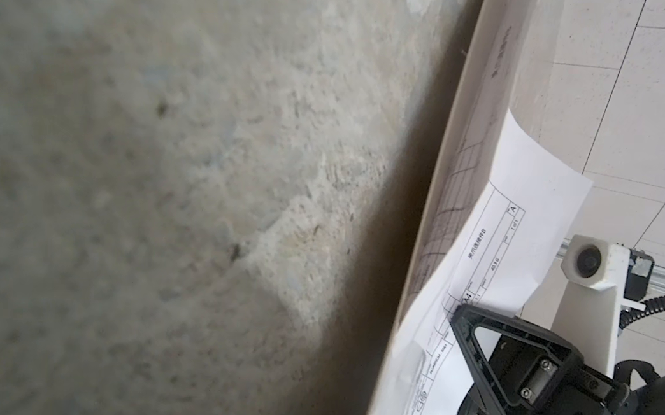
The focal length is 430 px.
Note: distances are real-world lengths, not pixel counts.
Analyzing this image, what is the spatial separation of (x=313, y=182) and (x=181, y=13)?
0.041 m

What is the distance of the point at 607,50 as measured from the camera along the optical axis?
49.5cm

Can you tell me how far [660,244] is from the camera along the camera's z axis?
774mm

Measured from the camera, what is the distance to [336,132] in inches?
3.47

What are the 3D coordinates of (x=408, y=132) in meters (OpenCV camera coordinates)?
(0.022, -0.020, 0.124)

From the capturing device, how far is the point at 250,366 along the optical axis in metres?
0.082

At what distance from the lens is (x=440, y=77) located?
0.437 feet

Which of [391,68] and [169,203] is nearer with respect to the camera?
[169,203]

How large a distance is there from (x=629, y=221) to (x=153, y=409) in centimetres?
89.2

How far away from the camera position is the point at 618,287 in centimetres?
30.7

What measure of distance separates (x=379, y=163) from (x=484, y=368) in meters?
0.214

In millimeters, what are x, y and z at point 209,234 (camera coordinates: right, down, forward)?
(-18, 4, 63)

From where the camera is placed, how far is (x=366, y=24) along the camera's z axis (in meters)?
0.087

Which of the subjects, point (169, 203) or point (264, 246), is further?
point (264, 246)

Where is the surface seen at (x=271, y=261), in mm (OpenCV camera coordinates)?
(-11, 9, 79)

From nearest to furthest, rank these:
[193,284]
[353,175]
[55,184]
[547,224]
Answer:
1. [55,184]
2. [193,284]
3. [353,175]
4. [547,224]

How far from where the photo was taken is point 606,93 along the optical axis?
0.545m

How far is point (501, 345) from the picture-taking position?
0.969 ft

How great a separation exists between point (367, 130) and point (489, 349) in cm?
24.7

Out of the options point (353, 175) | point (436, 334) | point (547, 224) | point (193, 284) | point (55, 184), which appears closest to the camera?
point (55, 184)

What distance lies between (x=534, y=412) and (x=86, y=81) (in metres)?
0.312

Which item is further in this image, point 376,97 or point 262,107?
point 376,97

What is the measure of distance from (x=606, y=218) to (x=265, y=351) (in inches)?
34.01
